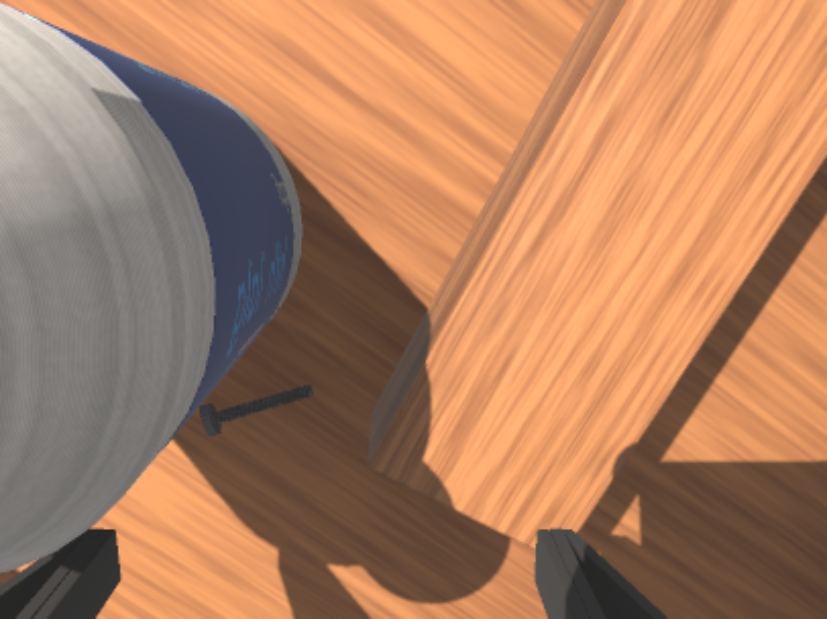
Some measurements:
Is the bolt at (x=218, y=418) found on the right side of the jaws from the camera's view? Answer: Nope
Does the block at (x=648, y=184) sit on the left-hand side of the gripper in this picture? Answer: Nope
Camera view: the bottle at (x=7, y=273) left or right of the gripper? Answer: Left, that's it.
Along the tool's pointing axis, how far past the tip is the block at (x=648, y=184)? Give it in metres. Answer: 0.021 m in the pointing direction.
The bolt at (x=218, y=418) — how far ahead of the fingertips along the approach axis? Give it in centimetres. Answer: Roughly 5.3 cm ahead of the tips.
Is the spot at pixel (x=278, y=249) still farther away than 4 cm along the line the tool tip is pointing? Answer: Nope
